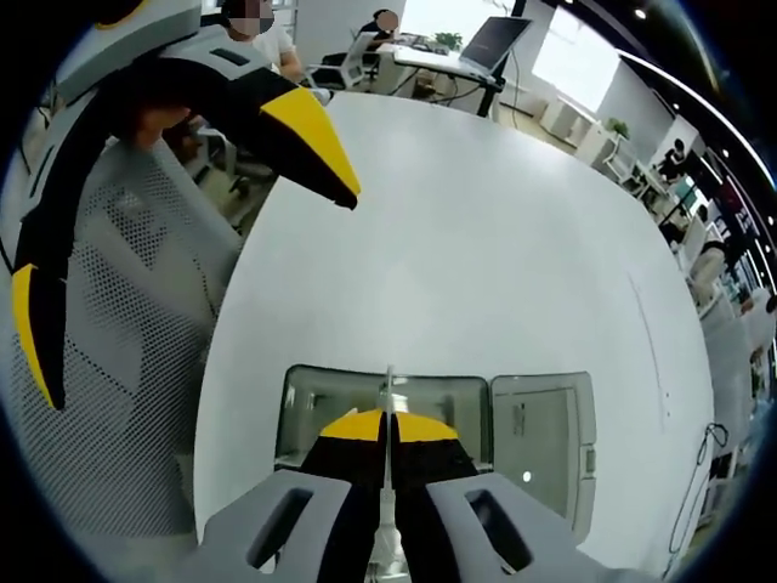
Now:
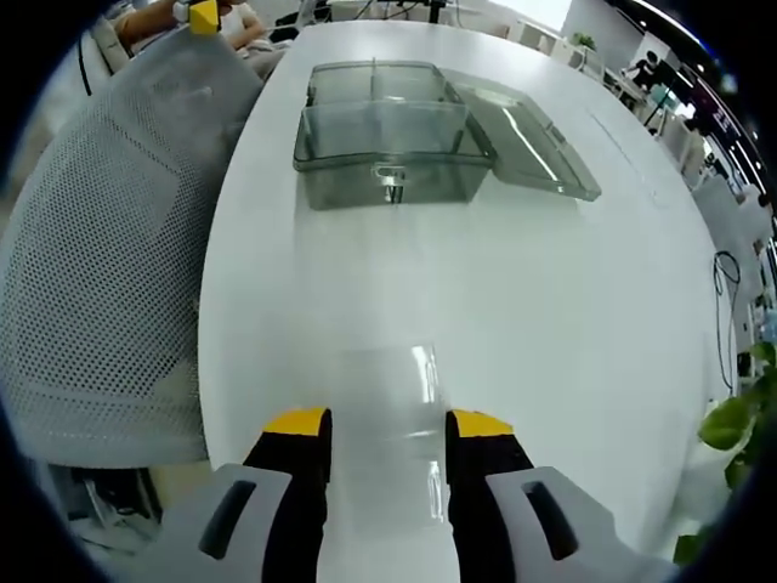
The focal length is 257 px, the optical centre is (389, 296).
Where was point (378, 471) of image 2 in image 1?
out of view
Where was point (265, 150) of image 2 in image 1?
[233, 462]
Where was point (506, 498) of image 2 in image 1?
on the gripper
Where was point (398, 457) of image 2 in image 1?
out of view
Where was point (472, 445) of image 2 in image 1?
on the gripper
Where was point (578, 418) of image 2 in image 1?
out of view
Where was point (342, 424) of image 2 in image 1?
out of view
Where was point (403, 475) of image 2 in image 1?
out of view
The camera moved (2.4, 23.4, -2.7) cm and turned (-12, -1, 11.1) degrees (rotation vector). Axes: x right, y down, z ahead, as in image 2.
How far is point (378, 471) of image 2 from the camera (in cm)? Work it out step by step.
In image 1: out of view, so can't triangulate
Depth ≈ 11.1 cm
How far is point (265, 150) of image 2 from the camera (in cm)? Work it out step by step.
In image 1: (233, 462)
Lens distortion: too large to triangulate
Depth ≈ 17.9 cm
